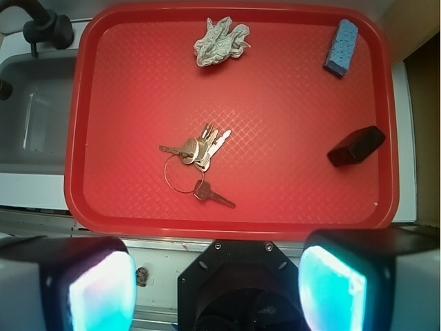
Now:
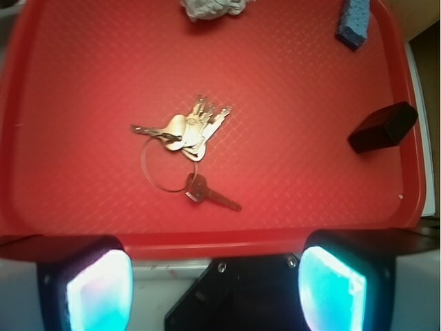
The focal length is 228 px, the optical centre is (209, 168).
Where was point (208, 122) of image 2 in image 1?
[212, 143]
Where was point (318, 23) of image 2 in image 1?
[308, 56]
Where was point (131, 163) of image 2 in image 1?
[159, 172]
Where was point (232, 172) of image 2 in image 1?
[230, 179]
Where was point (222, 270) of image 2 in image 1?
[218, 248]
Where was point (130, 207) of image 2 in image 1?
[158, 202]
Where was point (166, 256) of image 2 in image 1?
[180, 236]
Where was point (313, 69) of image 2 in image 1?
[300, 98]
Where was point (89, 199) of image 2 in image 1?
[131, 196]
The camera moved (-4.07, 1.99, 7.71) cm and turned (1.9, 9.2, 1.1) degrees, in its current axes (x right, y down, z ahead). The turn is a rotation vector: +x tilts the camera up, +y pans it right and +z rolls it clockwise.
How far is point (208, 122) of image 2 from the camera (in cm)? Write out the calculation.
Match in image 1: (212, 143)
Lens distortion: small
With the camera's turn undone = (212, 143) rotated by (-1.9, -9.2, -1.1) degrees = (175, 151)
Parallax in x = 175 - 208 = -33 px
Pixels from centre = 175 - 209 = -34 px
Depth = (focal length * move right - pixels from centre * move ahead) / parallax = (228 * (-4.07) - (-34) * 7.71) / (-33) = (-927.96 - (-262.14)) / (-33) = -665.82 / (-33) = 20.2 cm
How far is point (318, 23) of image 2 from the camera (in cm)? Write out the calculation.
Match in image 1: (308, 56)
Lens distortion: too large to triangulate
Depth by eye ≈ 23.8 cm
